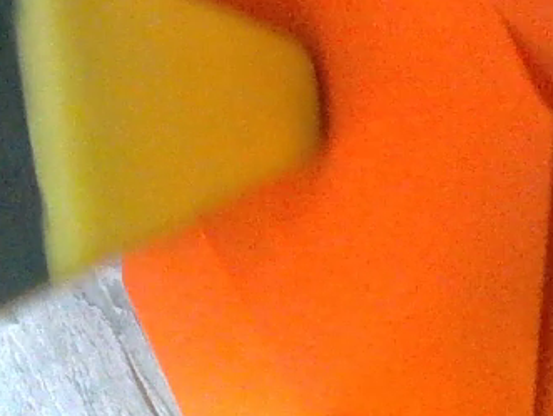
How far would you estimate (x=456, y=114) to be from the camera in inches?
2.78

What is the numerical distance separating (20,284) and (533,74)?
56 millimetres

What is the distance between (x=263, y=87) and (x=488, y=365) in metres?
0.042

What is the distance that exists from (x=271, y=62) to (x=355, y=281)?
30 millimetres

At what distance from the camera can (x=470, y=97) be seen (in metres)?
0.069

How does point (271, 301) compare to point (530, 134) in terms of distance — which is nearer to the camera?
point (530, 134)

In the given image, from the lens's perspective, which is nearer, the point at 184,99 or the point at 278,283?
the point at 184,99

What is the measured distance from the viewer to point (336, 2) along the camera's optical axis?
83 millimetres

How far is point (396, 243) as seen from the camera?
0.261ft

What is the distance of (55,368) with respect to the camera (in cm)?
18.7

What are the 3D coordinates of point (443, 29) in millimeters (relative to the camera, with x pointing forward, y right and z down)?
(71, 18, -20)

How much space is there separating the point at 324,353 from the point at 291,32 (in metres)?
0.045

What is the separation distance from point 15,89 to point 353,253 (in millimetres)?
45

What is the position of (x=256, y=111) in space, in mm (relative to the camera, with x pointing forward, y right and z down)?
(80, -2, -12)

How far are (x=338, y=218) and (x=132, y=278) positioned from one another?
66mm

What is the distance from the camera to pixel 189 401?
12.7 centimetres

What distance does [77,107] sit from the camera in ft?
0.216

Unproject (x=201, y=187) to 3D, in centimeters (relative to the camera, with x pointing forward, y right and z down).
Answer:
(7.5, -0.9, -0.2)

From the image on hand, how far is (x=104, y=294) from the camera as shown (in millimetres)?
155

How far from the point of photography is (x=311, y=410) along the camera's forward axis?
0.316ft
